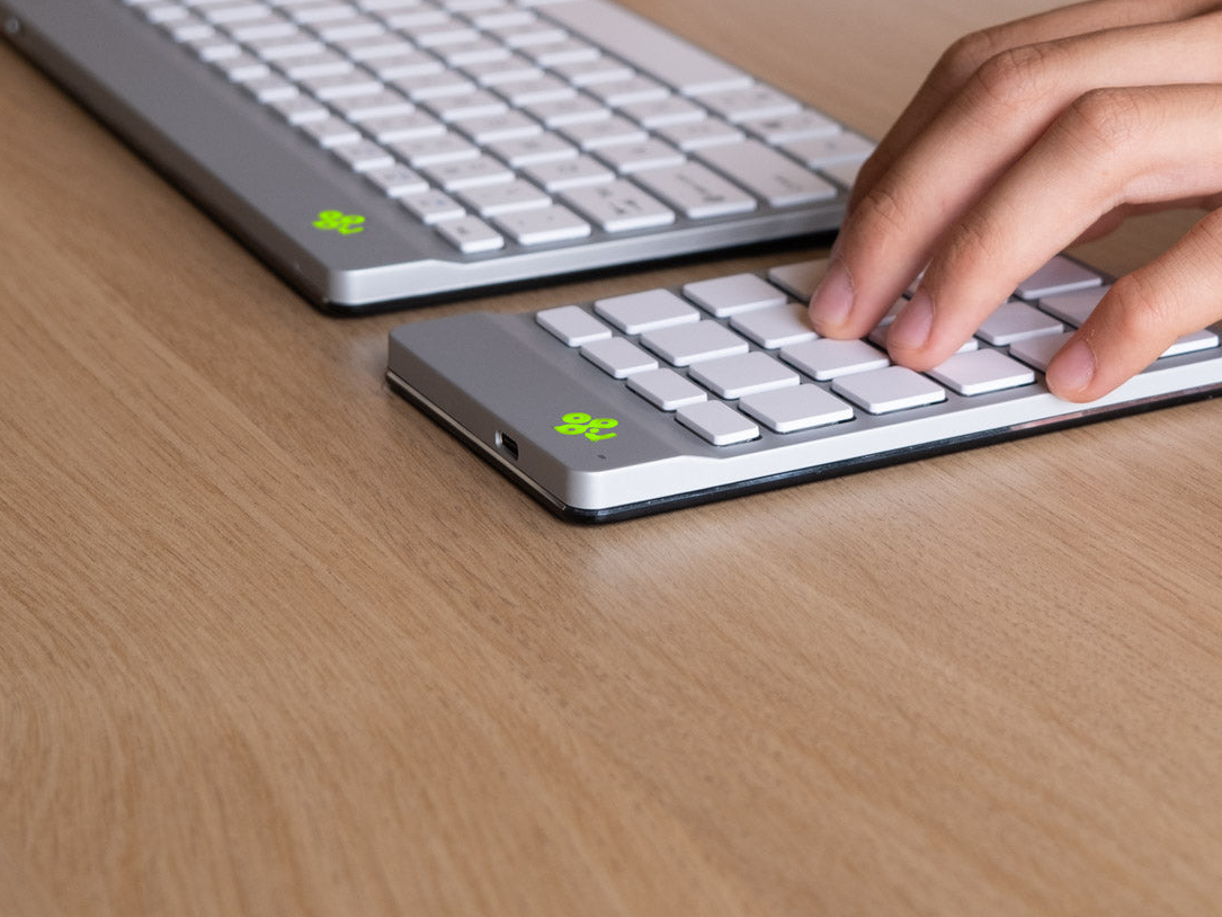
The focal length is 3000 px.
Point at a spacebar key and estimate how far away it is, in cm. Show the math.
Pixel: (645, 45)
Edge pixels: (544, 7), (748, 85)
Span in pixels = √((748 - 544)² + (85 - 7)²) = 218 px
Actual span ≈ 5.5 cm
Depth = focal length · actual span / span in pixels = 3000 · 5.5 / 218 = 75.7 cm
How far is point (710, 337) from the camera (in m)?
0.610
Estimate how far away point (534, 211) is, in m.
0.665
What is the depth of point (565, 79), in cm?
73.6
